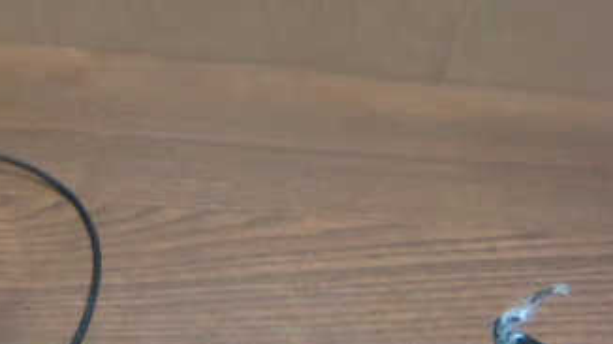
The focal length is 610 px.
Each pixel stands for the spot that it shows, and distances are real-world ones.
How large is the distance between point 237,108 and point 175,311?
247 mm

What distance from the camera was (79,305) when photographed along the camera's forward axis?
1.011ft

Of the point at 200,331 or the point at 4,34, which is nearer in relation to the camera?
the point at 200,331

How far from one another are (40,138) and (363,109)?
0.29 metres

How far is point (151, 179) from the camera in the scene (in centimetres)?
41.5

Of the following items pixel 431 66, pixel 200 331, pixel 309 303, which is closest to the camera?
pixel 200 331

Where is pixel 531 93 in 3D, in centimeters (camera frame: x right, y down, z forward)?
(23.3, -8.5, 69.3)

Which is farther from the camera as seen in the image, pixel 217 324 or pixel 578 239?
pixel 578 239

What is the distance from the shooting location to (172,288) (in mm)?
335

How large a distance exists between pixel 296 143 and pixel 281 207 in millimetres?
93

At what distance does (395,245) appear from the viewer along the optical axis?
1.361ft

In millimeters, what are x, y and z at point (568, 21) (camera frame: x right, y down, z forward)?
(263, -155, 670)

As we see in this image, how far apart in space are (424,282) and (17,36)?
43.2cm

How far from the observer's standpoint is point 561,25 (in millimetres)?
671

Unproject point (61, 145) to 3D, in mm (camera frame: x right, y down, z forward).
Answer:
(-180, -19, 427)

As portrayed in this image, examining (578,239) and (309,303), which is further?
(578,239)

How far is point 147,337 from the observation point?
11.94 inches

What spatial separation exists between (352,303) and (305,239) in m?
0.06

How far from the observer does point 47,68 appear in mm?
523

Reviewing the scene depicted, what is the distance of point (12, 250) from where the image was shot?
327mm

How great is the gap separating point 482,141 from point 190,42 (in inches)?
11.23

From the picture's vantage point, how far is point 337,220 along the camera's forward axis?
0.42 m

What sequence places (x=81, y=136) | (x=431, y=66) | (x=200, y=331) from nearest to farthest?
(x=200, y=331)
(x=81, y=136)
(x=431, y=66)
